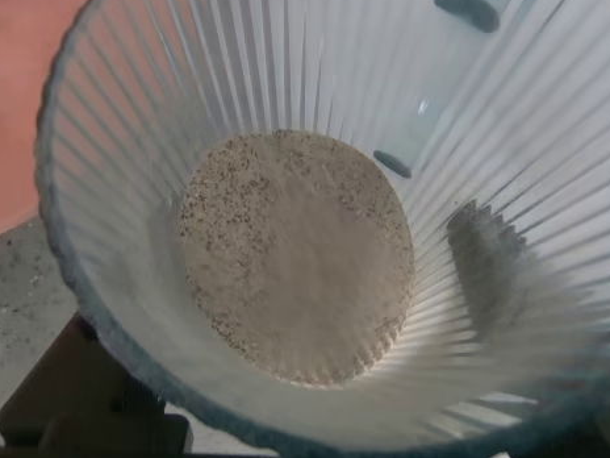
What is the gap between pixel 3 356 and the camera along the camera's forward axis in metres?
0.17

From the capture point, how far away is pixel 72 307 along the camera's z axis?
194 millimetres

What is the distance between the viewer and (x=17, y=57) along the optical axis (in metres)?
0.12

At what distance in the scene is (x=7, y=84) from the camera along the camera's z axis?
0.12 metres

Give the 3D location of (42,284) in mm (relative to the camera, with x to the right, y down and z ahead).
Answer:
(-114, 24, 180)

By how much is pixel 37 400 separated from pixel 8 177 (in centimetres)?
6.6

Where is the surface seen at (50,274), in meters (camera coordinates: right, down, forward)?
(-0.112, 0.020, 0.182)

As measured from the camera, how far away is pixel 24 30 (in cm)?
12.4

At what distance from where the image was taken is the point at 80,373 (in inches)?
2.86

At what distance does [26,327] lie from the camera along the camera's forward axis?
17.9 cm

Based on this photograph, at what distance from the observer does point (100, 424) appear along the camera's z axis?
0.07m

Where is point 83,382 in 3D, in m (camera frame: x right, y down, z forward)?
(-0.038, 0.026, 0.071)

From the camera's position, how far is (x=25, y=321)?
0.18 meters
